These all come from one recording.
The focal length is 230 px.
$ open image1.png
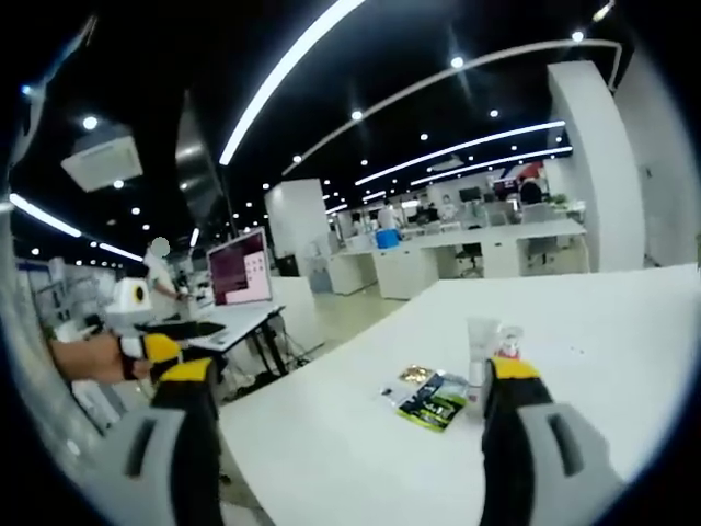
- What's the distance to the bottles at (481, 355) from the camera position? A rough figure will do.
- Somewhere near 1 foot.
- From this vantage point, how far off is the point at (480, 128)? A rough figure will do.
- The depth is 12 feet.
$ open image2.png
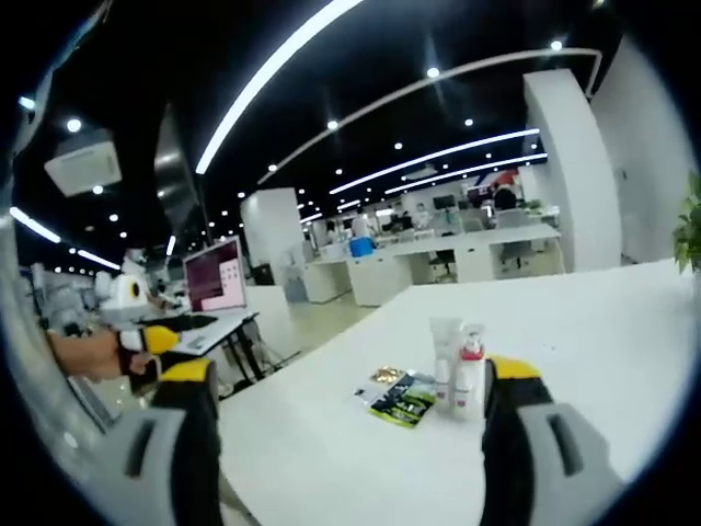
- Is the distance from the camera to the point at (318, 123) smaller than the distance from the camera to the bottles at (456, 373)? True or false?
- False.
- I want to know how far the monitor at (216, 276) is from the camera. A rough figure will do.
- Approximately 2 feet.
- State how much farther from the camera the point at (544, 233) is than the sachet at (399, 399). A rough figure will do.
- About 4 feet.
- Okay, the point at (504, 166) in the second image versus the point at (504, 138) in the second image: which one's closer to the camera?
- Should be the point at (504, 138) in the second image.
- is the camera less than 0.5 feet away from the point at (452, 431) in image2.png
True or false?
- False.
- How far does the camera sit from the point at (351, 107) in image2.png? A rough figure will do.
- Estimated at 9 feet.
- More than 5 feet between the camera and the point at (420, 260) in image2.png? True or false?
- True.
